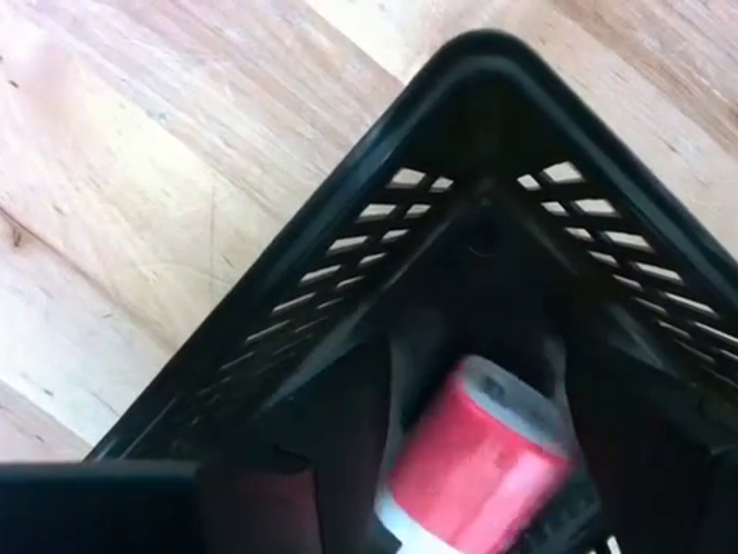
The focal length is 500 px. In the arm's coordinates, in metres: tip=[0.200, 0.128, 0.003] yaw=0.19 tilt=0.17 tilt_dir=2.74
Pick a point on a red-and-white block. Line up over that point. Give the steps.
Red-and-white block: at (483, 453)
Going straight down, the gripper lands at: (489, 360)
Gap right in the picture ≈ 0.000 m
Gap up in the picture ≈ -0.013 m
Picture right, in the arm's axes = (cos(yaw), sin(yaw)) = (cos(0.19), sin(0.19)) = (0.982, 0.189)
Picture up, in the arm's axes = (-sin(yaw), cos(yaw)) = (-0.189, 0.982)
Move = gap right × picture right + gap up × picture up = 0.000 × (0.982, 0.189) + (-0.013) × (-0.189, 0.982) = (0.002, -0.013) m
Goal = tip + move = (0.200, 0.128) + (0.002, -0.013) = (0.202, 0.115) m
Distance to move = √(0.002² + (-0.013)²) = 0.013 m
Already lined up (within 0.02 m)? 0.013 < 0.02, so yes
